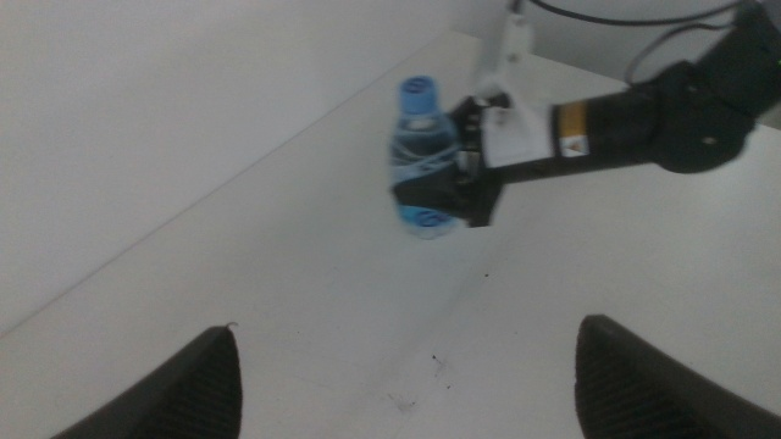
Q: How far must the jaws travel forward to reach the level of the bottle? Use millimetres.
A: 326 millimeters
Q: Tell me the sideways distance I'd have to cover to line up with the bottle. Use millimetres.
A: right 22 millimeters
